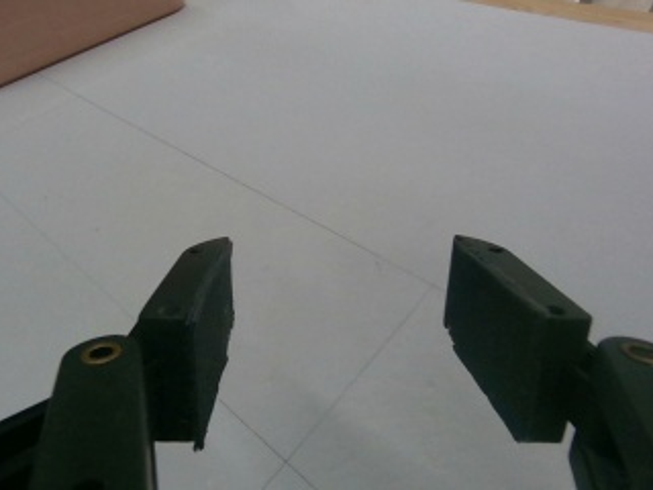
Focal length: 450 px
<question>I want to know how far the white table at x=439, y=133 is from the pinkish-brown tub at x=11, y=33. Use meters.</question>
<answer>Somewhere around 0.338 meters.</answer>
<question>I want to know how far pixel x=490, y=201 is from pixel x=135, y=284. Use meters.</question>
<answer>Somewhere around 0.178 meters.</answer>
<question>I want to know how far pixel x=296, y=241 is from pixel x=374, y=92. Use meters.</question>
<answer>Somewhere around 0.146 meters.</answer>
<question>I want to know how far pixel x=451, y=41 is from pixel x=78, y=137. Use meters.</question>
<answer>Somewhere around 0.287 meters.</answer>
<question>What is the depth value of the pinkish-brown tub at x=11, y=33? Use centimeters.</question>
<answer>That's 33.2 centimeters.</answer>
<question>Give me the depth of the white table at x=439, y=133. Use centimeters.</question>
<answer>Approximately 27.1 centimeters.</answer>
